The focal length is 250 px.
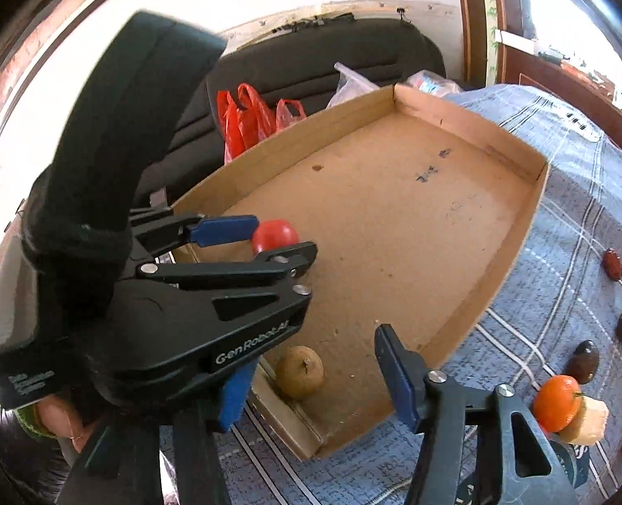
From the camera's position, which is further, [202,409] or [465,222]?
[465,222]

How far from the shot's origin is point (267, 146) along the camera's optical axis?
202 mm

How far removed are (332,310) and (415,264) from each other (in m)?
0.06

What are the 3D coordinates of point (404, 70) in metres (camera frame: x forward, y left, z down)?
(0.814, -0.395, -0.788)

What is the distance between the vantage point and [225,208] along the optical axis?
0.682 ft

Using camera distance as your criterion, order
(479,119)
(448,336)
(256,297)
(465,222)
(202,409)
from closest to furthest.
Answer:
(202,409) → (256,297) → (448,336) → (465,222) → (479,119)

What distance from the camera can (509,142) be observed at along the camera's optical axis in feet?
0.57

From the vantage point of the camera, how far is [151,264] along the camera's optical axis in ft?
0.26

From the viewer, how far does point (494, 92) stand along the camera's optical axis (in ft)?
0.95

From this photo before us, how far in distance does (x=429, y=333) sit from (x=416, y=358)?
0.172ft

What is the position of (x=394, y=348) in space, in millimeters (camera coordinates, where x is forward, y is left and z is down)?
(89, -33, 37)

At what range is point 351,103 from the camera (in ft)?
0.74

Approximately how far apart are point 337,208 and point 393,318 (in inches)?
3.69

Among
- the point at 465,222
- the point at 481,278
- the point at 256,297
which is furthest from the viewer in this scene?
the point at 465,222

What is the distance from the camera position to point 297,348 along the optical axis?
0.396 feet

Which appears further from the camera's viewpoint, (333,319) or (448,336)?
(333,319)

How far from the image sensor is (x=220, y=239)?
0.508 feet

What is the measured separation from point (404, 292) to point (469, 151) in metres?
0.18

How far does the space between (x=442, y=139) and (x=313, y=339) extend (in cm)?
23.6

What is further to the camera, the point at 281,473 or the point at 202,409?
the point at 281,473

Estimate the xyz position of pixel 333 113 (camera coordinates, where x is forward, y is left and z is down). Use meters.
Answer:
(0.222, -0.022, -0.139)

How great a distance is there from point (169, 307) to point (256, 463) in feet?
0.35

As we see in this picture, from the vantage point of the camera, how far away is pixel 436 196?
0.587 ft
